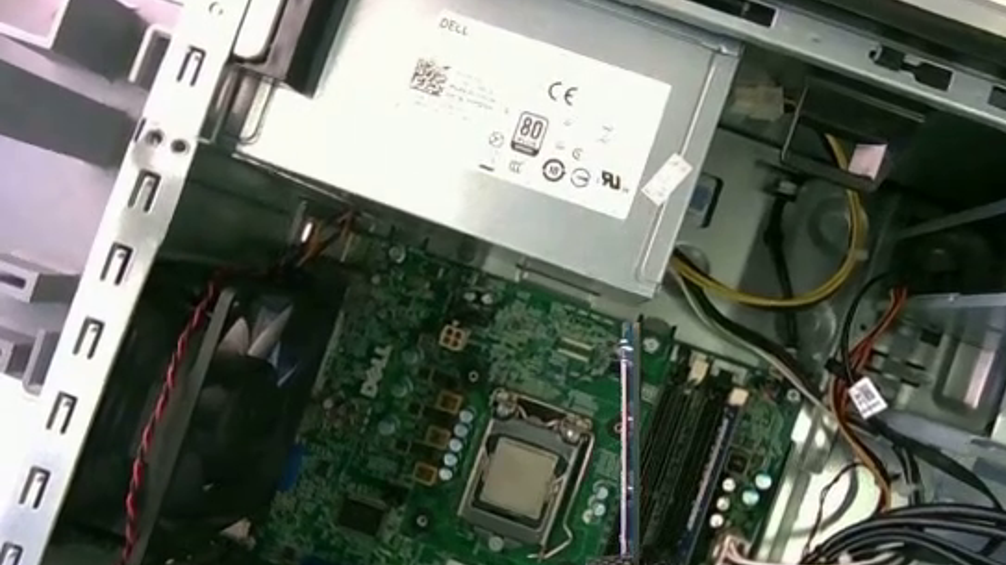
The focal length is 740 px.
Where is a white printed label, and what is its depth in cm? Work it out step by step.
Location: (553, 121)
Edges: (408, 73), (648, 153)
Size in pixels = √((648 − 408)² + (153 − 73)²) = 253 px
True size ≈ 7.6 cm
Depth = focal length × true size / size in pixels = 740 × 7.6 / 253 = 22.2 cm
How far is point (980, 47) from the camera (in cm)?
19.9
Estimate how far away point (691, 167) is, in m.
0.217
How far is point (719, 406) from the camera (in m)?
0.348
